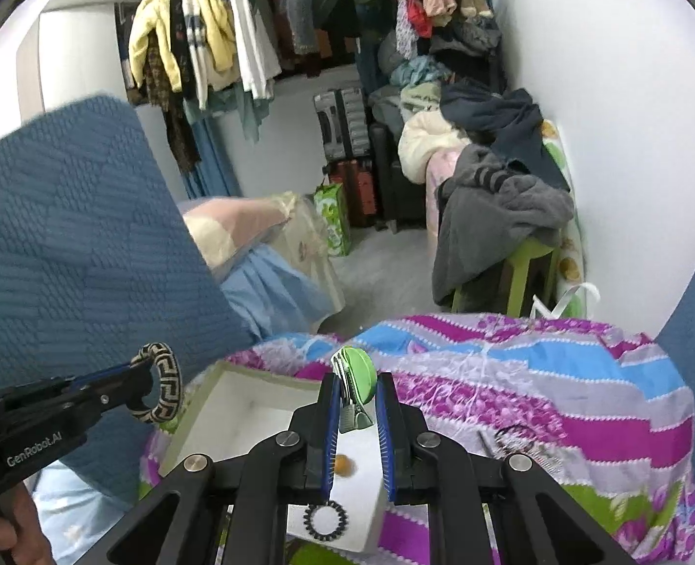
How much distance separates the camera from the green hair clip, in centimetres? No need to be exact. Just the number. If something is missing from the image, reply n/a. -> 11
